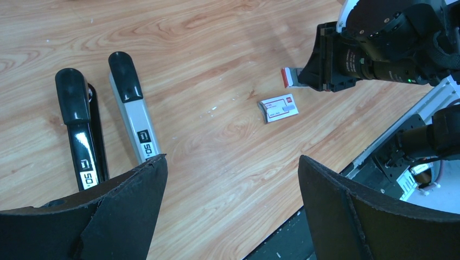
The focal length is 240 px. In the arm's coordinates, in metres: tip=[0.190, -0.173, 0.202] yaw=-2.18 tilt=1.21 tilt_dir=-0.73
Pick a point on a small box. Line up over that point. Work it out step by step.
Small box: at (278, 108)
Where the gripper would land: (185, 183)
Error right in the image ~ 0.146 m
Error up in the image ~ 0.133 m
Image right, in the arm's axes = (cos(yaw), sin(yaw)) = (cos(-2.18), sin(-2.18)) = (-0.572, -0.820)
Image up, in the arm's axes = (-sin(yaw), cos(yaw)) = (0.820, -0.572)
Move = error right * image right + error up * image up = 0.146 * (-0.572, -0.820) + 0.133 * (0.820, -0.572) = (0.026, -0.196) m
New position = tip + move = (0.190, -0.173) + (0.026, -0.196) = (0.216, -0.369) m
Distance to move = sqrt(0.026**2 + (-0.196)**2) = 0.198 m
Lined up before the move (within 0.02 m)? 0.198 >= 0.02, so no
